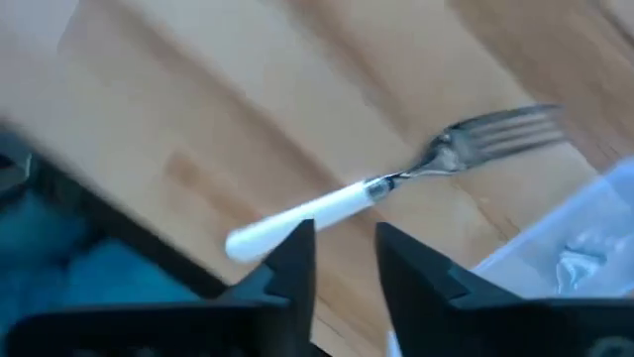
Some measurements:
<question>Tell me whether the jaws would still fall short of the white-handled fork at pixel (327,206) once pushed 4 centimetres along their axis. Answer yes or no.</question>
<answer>yes</answer>
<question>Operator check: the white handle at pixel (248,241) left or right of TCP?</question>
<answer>left</answer>
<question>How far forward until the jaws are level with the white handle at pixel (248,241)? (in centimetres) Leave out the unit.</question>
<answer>5.5</answer>
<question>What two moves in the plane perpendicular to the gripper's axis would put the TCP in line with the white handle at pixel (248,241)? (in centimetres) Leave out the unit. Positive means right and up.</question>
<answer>-5.1, -3.7</answer>
